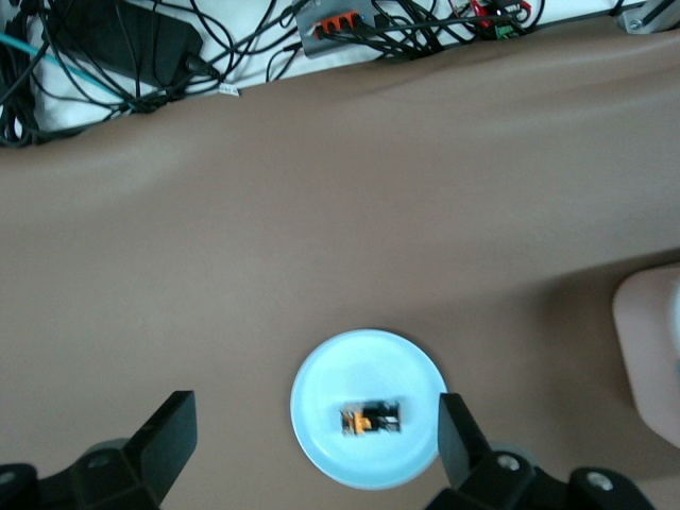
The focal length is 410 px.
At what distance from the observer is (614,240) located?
49.1 cm

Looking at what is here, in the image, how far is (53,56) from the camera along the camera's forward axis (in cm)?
53.6

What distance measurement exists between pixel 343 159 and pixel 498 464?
44.7 cm

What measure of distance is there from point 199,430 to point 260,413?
8.2cm

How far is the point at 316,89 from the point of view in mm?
517

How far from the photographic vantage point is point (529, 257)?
496 millimetres

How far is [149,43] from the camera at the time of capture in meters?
0.509

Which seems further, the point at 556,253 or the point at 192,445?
the point at 556,253

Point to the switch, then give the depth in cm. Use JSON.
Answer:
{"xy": [371, 418], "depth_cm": 46.8}

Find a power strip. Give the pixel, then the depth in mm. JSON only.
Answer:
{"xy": [340, 20], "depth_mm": 498}

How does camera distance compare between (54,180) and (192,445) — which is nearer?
(192,445)

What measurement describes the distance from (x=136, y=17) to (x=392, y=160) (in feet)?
1.206

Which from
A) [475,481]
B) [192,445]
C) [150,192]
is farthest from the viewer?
[150,192]

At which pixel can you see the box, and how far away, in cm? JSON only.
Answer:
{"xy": [649, 351], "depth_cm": 40.3}

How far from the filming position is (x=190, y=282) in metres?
0.518

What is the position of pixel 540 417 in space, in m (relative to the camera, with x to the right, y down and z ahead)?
(0.236, 0.189, 0.490)

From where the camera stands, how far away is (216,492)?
19.98 inches

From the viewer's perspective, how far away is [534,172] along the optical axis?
49.9 cm

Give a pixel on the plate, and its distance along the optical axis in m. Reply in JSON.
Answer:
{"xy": [328, 377], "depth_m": 0.498}

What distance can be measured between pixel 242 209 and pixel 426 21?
12.91 inches

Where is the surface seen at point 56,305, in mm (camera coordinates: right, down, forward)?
(-369, 59, 526)
